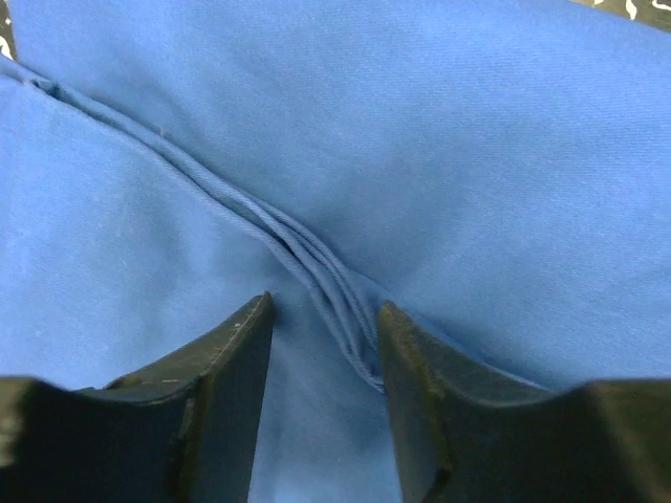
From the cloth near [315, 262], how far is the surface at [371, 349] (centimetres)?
Straight line: 3.7 cm.
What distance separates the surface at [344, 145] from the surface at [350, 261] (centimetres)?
Straight line: 4.0 cm.
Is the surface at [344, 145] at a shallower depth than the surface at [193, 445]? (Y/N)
N
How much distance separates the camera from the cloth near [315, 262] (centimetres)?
I'd say 14.4 cm.
